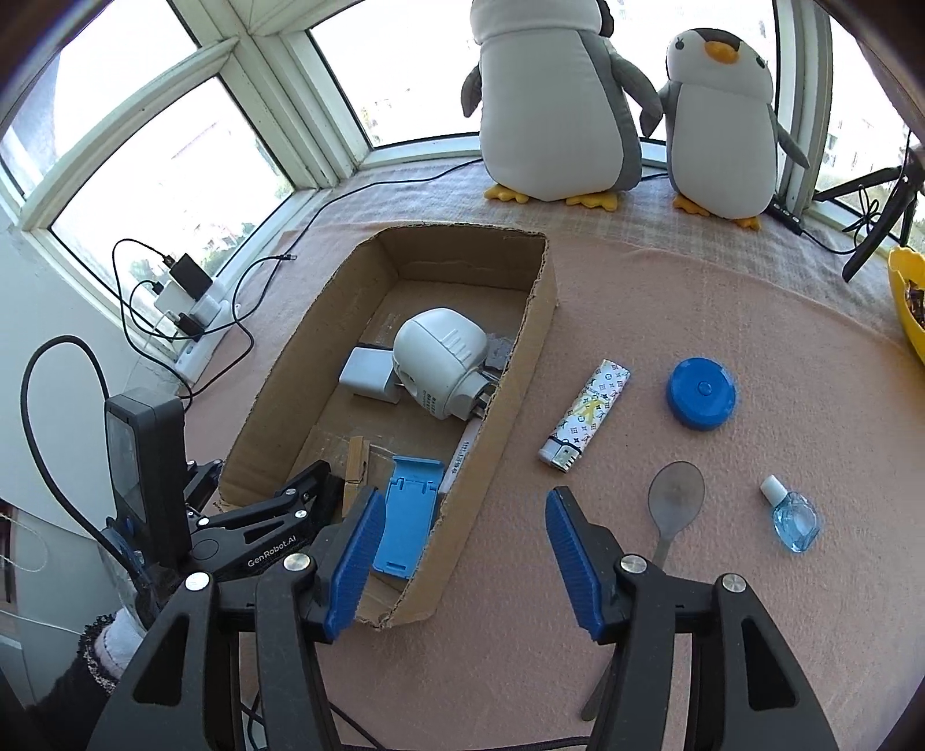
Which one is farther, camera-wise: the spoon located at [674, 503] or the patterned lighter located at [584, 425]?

I'd go with the patterned lighter.

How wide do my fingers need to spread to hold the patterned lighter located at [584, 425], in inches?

Maybe 0.9 inches.

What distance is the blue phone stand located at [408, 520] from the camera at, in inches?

The camera is 8.4 inches from the blue phone stand located at [408, 520].

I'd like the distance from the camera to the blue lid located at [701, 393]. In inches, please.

The depth is 7.6 inches.

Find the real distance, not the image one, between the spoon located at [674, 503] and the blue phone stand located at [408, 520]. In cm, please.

About 16.1 centimeters, straight-line.

